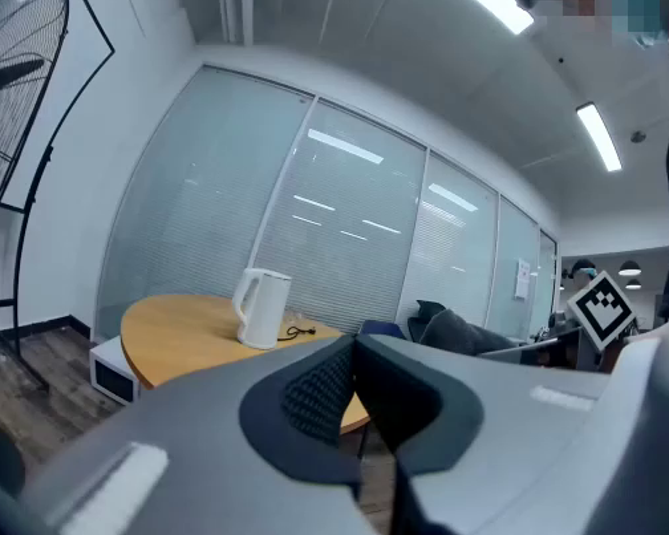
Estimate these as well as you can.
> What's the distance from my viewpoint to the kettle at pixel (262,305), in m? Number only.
0.666
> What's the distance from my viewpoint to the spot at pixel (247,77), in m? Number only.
1.253
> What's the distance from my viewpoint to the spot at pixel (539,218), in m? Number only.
1.774
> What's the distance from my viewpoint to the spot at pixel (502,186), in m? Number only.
1.662
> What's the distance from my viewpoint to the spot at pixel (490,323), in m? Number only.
1.594
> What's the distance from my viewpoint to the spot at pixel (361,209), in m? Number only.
1.406
